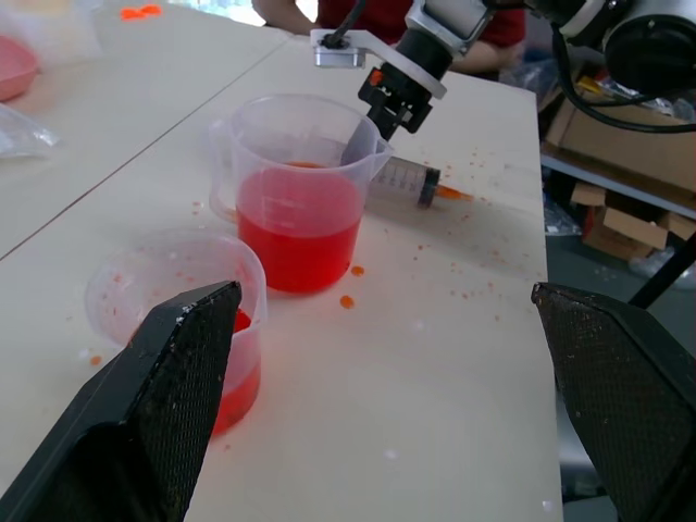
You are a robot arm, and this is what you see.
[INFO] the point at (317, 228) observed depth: 269 mm.
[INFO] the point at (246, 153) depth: 244 mm.
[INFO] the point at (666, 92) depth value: 286 mm.
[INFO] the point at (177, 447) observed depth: 67 mm.
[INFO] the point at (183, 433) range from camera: 69 mm.
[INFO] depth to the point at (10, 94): 408 mm.
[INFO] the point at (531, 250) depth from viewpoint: 380 mm.
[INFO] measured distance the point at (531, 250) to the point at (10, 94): 514 mm.
